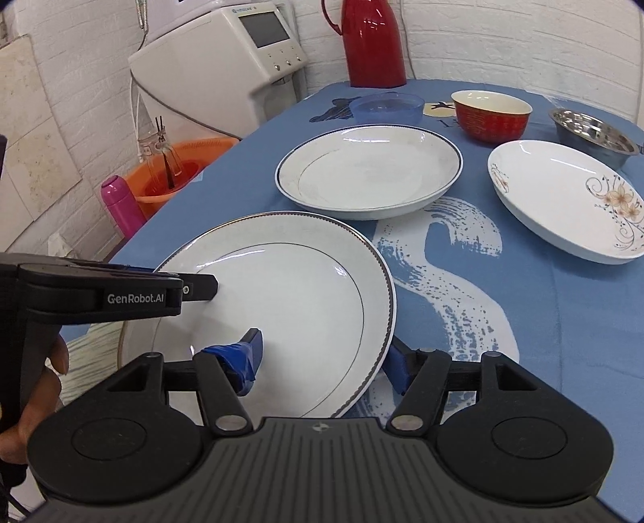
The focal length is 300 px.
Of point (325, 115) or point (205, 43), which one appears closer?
point (325, 115)

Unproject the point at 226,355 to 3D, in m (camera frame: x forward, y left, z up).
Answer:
(0.101, 0.034, -0.034)

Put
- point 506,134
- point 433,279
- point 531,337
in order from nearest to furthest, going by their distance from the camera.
point 531,337
point 433,279
point 506,134

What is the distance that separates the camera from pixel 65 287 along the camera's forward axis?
8.1 centimetres

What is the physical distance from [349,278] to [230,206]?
7.63 inches

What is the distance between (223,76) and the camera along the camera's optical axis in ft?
1.910

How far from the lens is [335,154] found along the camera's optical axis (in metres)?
0.323

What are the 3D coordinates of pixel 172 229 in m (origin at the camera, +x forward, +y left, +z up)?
(0.305, 0.166, 0.037)

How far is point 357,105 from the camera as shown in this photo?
381 mm

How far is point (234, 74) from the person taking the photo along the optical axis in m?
0.573

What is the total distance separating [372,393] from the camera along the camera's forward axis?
137 millimetres

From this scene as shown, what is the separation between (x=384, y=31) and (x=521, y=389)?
71.2 centimetres

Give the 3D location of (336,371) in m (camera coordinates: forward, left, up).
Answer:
(0.137, -0.007, -0.052)

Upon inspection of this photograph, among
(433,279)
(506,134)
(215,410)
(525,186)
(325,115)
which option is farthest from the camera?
(325,115)

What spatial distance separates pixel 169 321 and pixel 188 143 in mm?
753

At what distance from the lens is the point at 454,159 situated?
0.813 ft

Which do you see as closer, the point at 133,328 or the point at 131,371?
the point at 131,371

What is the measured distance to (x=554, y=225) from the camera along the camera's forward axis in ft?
0.652

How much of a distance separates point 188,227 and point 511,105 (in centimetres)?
43.7

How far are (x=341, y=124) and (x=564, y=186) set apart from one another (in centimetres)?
32.8

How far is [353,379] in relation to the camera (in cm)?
12.3

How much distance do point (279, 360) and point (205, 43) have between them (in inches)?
28.11

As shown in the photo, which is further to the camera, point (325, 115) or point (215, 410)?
point (325, 115)
